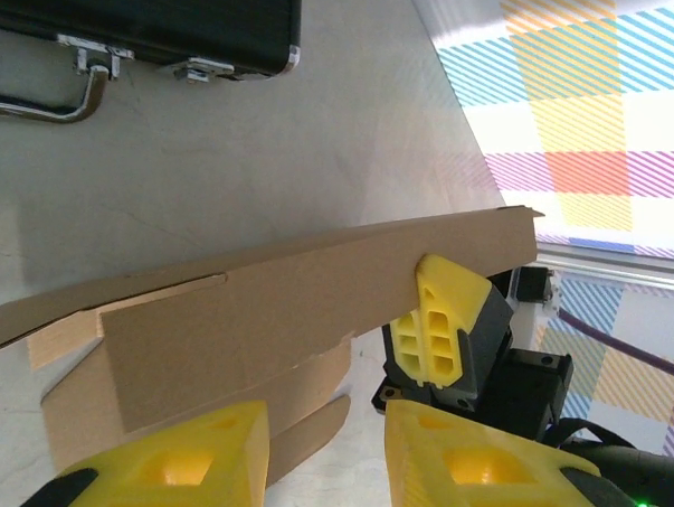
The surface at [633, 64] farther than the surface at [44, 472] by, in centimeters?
15.8 centimeters.
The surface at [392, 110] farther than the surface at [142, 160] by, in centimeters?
17.8 centimeters.
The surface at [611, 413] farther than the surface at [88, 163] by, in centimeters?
38.1 centimeters.
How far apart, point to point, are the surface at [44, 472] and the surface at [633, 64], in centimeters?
55.0 centimeters.
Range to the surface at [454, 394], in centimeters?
22.2 centimeters.
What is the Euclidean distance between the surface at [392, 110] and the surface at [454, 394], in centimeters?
30.1 centimeters.
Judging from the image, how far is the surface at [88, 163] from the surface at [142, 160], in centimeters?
3.0 centimeters.
